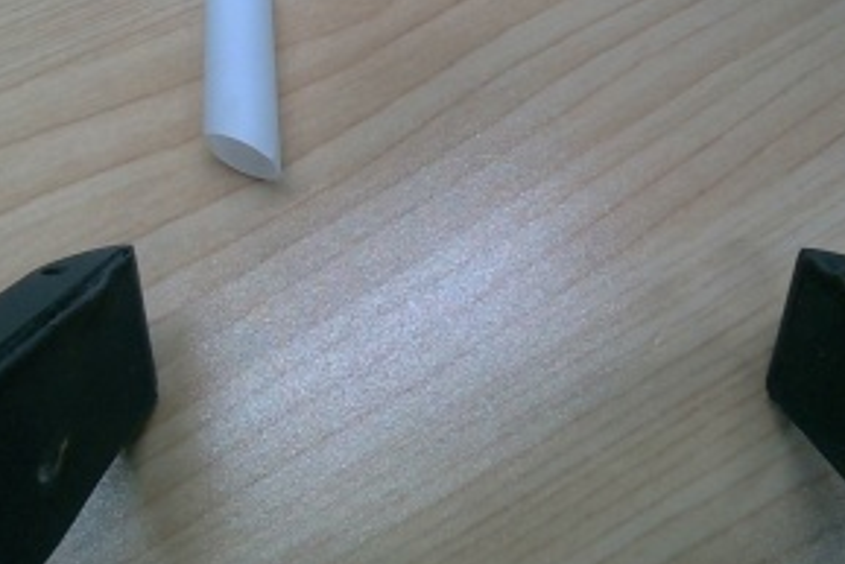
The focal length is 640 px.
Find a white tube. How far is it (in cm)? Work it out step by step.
Position in the image: (241, 89)
Edge pixels: (206, 54), (273, 54)
Apparent span = 273 - 206 = 67 px
Actual span ~ 1.1 cm
Depth = focal length * actual span / apparent span = 640 * 1.1 / 67 = 10.5 cm
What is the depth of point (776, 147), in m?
0.114
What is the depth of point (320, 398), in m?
0.095
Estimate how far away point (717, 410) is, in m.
0.096
